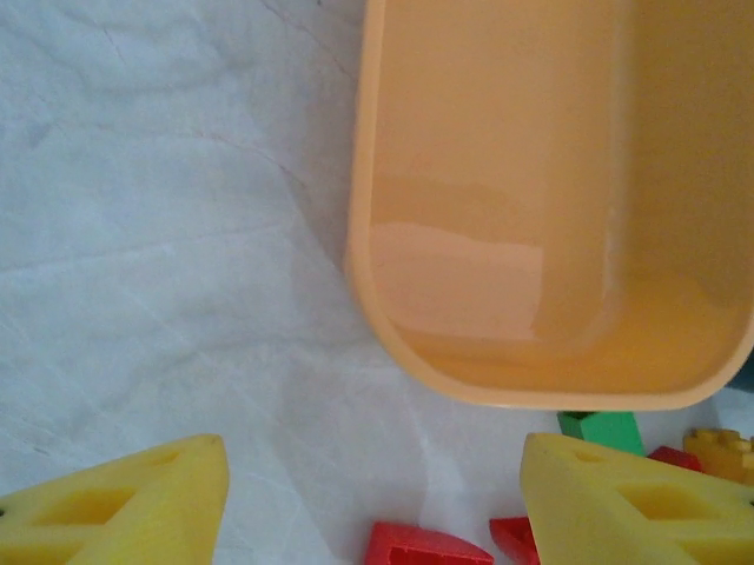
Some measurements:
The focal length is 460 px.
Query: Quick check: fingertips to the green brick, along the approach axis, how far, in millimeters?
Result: It's 97 millimetres.
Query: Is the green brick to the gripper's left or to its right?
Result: It's right for the green brick.
